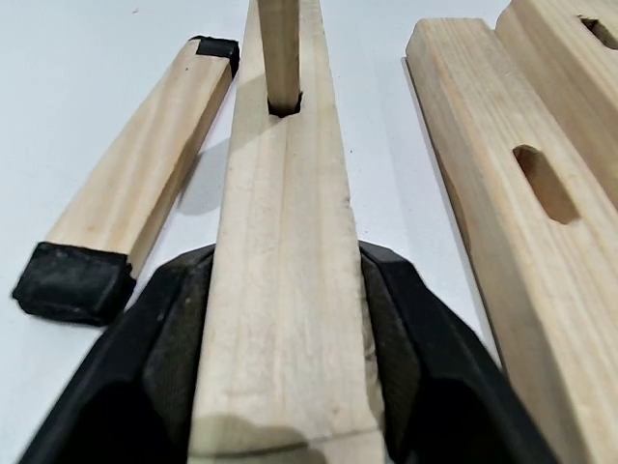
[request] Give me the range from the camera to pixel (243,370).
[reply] 6.1 centimeters
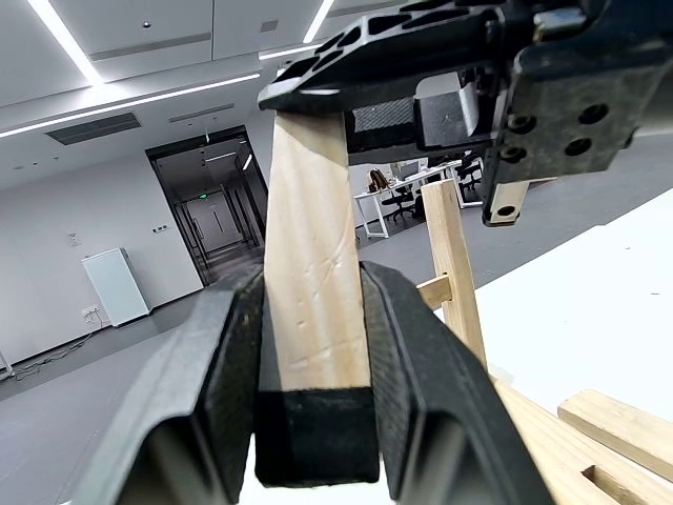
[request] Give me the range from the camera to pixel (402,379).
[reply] 6.0 centimeters
